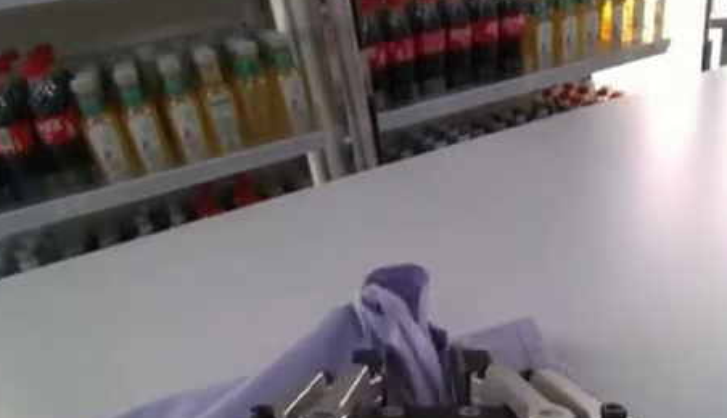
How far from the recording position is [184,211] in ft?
4.00

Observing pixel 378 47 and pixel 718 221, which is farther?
pixel 378 47

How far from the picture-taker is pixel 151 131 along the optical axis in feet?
3.34

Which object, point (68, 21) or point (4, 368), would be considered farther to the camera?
point (68, 21)

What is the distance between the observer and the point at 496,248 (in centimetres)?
41.9

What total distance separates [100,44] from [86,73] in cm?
28.6

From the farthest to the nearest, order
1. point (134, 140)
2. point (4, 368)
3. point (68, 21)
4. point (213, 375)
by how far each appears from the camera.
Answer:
point (68, 21) → point (134, 140) → point (4, 368) → point (213, 375)

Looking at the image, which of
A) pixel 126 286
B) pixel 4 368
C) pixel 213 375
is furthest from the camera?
pixel 126 286

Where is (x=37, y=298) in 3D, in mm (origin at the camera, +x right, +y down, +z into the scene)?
(-284, 78, 470)

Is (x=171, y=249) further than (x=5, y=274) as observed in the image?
No

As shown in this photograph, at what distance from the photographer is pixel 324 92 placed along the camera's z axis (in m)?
1.08

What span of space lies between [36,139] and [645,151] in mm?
974

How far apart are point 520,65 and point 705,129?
73.3cm

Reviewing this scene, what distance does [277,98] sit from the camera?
3.585ft

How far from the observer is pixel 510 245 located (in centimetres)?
42.0

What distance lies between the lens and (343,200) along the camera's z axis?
0.56 m

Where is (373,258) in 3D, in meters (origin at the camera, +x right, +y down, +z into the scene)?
(0.009, 0.041, 0.438)

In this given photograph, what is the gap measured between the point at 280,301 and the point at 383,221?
0.14m

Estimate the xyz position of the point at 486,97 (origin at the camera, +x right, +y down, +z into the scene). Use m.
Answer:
(0.287, -0.259, 1.234)

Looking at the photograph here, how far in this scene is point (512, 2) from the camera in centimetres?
121.3

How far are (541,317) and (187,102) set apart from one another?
2.862 feet

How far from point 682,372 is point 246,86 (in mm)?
951

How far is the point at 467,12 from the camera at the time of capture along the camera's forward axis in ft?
3.90
